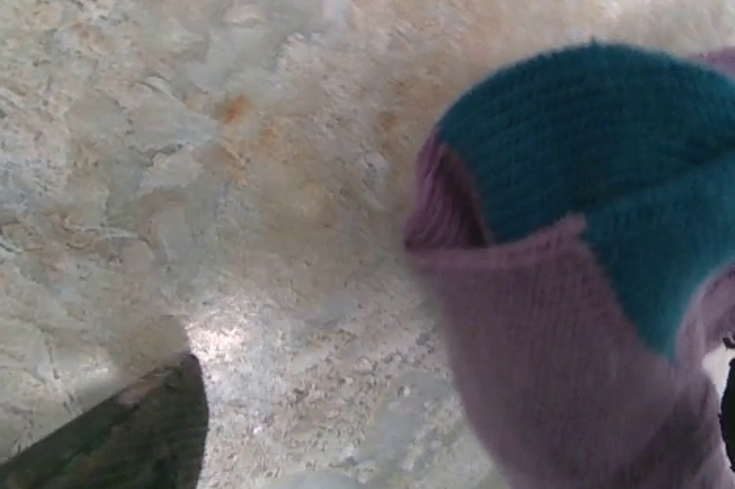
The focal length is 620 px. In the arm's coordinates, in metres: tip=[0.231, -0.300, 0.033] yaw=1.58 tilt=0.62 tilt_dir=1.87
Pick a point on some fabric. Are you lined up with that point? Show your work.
Fabric: at (624, 201)
Going straight down, the gripper lands at: (385, 312)
Error right in the image ≈ 0.022 m
Error up in the image ≈ 0.029 m
Image right, in the arm's axes = (cos(yaw), sin(yaw)) = (cos(1.58), sin(1.58)) = (-0.009, 1.000)
Image up, in the arm's axes = (-sin(yaw), cos(yaw)) = (-1.000, -0.009)
Move = error right · image right + error up · image up = 0.022 · (-0.009, 1.000) + 0.029 · (-1.000, -0.009) = (-0.029, 0.022) m
New position = tip + move = (0.231, -0.300) + (-0.029, 0.022) = (0.202, -0.278) m
Length of the move = √((-0.029)² + 0.022²) = 0.036 m
Lined up (within 0.02 m)? 0.036 ≥ 0.02, so no
